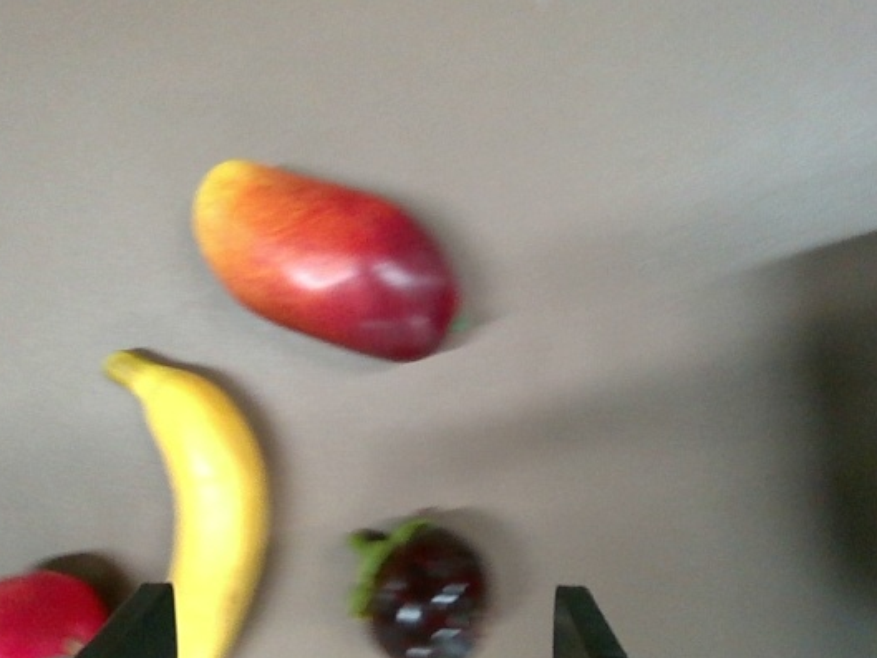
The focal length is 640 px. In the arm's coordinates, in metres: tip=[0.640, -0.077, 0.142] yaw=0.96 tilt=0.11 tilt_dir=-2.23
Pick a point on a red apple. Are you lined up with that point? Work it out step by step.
Red apple: pixel (32, 617)
Spot straight below the gripper: (417, 479)
Gap right in the picture: about -0.170 m
Gap up in the picture: about -0.052 m
Picture right, in the arm's axes = (cos(yaw), sin(yaw)) = (cos(0.96), sin(0.96)) = (0.574, 0.819)
Picture up, in the arm's axes = (-sin(yaw), cos(yaw)) = (-0.819, 0.574)
Move = gap right * picture right + gap up * picture up = -0.170 * (0.574, 0.819) + (-0.052) * (-0.819, 0.574) = (-0.055, -0.169) m
Target = tip + move = (0.640, -0.077) + (-0.055, -0.169) = (0.585, -0.246) m
Length of the move = sqrt((-0.055)^2 + (-0.169)^2) = 0.178 m
Lined up (within 0.02 m)? 0.178 >= 0.02, so no
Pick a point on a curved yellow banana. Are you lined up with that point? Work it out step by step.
Curved yellow banana: pixel (209, 448)
Spot straight below the gripper: (417, 479)
Gap right in the picture: about -0.089 m
Gap up in the picture: about 0.022 m
Picture right, in the arm's axes = (cos(yaw), sin(yaw)) = (cos(0.96), sin(0.96)) = (0.574, 0.819)
Picture up, in the arm's axes = (-sin(yaw), cos(yaw)) = (-0.819, 0.574)
Move = gap right * picture right + gap up * picture up = -0.089 * (0.574, 0.819) + 0.022 * (-0.819, 0.574) = (-0.069, -0.060) m
Target = tip + move = (0.640, -0.077) + (-0.069, -0.060) = (0.571, -0.137) m
Length of the move = sqrt((-0.069)^2 + (-0.060)^2) = 0.091 m
Lined up (within 0.02 m)? 0.091 >= 0.02, so no
